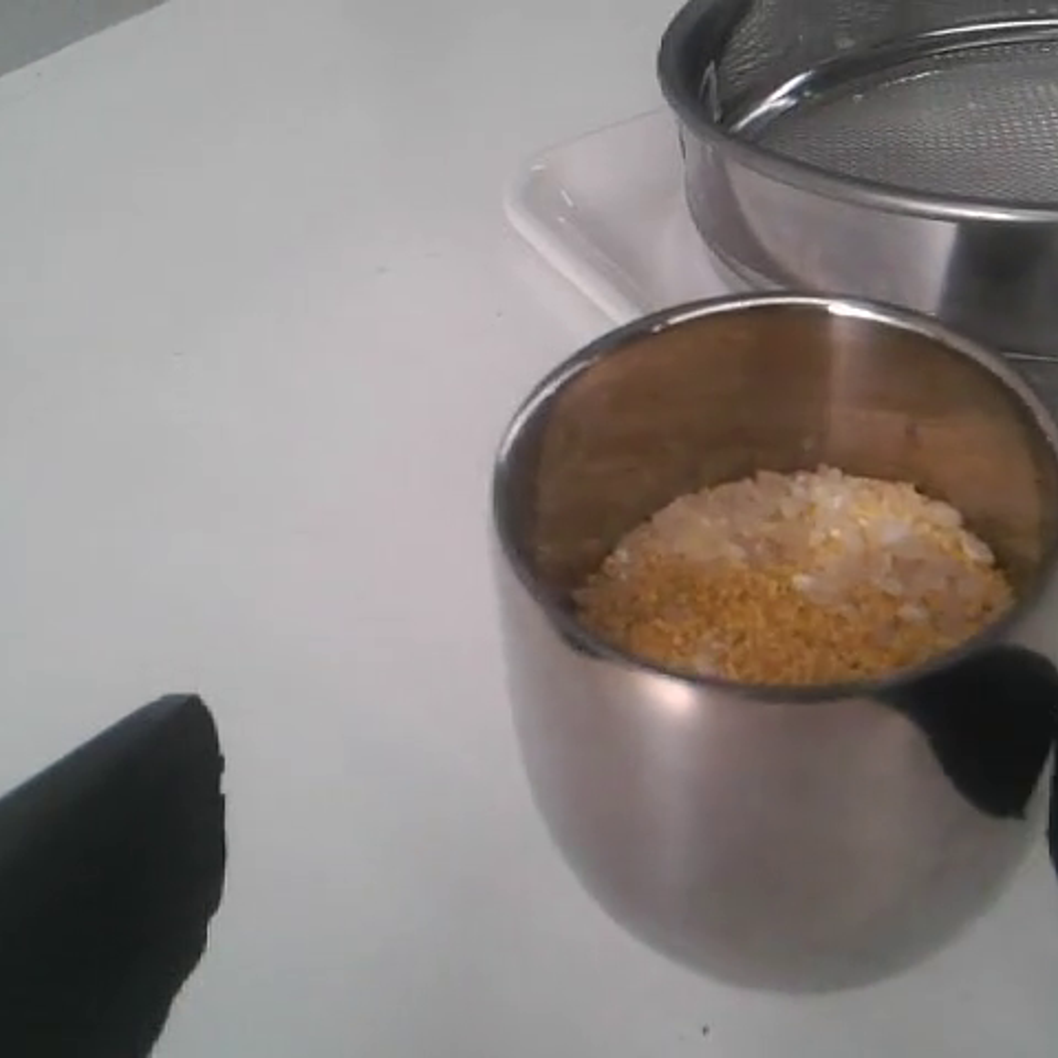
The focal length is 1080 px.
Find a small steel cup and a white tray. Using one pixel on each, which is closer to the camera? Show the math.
Small steel cup: pixel (794, 838), depth ≈ 11.5 cm
White tray: pixel (594, 203), depth ≈ 32.0 cm
Comparison: 11.5 < 32.0
Closer to the camera: small steel cup
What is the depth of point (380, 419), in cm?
26.1
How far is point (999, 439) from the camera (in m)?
0.141
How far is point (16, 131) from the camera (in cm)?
40.4
